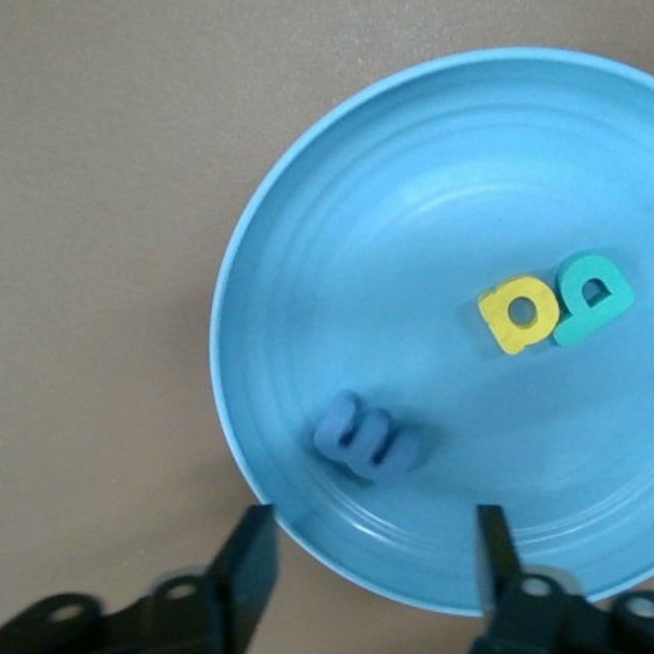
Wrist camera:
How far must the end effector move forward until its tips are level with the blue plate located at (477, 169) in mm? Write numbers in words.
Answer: forty millimetres
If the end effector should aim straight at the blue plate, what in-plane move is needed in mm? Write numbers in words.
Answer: thirty-two millimetres right, then one hundred eight millimetres up
